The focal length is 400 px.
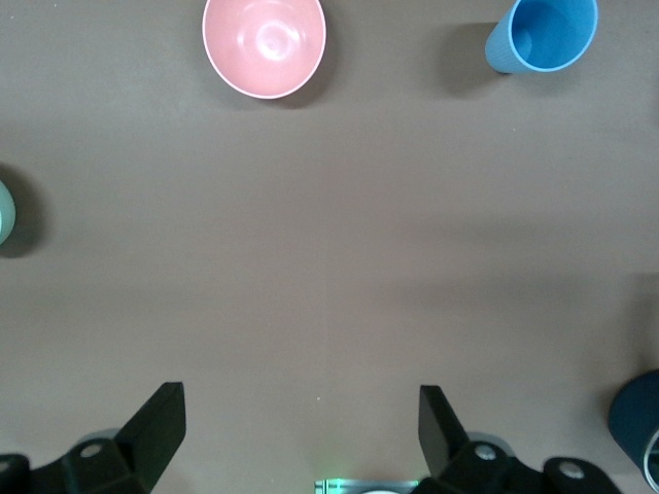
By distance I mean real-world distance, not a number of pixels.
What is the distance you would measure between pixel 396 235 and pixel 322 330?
17.7 cm

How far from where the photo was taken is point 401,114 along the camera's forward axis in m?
0.497

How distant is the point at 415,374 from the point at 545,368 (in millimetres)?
192

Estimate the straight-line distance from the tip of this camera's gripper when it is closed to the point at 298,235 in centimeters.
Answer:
39.0

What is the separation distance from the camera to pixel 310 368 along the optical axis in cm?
60.2

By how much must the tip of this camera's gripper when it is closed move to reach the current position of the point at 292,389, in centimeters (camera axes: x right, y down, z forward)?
(-5.0, 15.8, 44.9)

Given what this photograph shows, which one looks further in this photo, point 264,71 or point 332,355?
point 332,355

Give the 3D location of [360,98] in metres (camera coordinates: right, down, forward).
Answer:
(0.036, -0.187, 0.493)

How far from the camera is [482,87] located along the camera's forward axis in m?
0.486

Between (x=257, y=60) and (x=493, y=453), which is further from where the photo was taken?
(x=257, y=60)

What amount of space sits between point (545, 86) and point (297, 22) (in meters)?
0.309

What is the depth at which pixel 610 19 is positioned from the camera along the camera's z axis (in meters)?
0.461

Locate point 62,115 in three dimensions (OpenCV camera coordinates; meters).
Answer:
(-0.350, -0.172, 0.512)

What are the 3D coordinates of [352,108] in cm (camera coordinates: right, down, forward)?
(2.6, -17.5, 49.7)

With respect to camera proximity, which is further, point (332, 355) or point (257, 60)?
point (332, 355)

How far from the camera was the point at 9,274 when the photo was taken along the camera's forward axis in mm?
576

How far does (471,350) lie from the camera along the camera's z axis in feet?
1.916

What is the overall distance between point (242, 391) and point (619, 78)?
0.663 m

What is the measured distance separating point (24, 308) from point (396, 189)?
575 millimetres

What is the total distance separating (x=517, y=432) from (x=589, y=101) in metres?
0.491

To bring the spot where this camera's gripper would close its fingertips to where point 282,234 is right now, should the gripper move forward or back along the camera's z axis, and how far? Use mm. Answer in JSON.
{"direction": "forward", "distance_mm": 380}

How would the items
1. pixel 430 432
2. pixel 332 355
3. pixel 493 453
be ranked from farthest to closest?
pixel 332 355, pixel 430 432, pixel 493 453

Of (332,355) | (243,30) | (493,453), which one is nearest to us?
(493,453)

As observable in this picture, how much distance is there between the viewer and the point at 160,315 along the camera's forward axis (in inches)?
23.05

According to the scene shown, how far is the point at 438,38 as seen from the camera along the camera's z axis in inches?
18.58

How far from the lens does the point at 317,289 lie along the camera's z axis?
1.855ft

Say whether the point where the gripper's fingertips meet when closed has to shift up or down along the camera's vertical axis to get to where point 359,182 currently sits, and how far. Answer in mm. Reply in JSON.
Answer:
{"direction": "up", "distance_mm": 146}
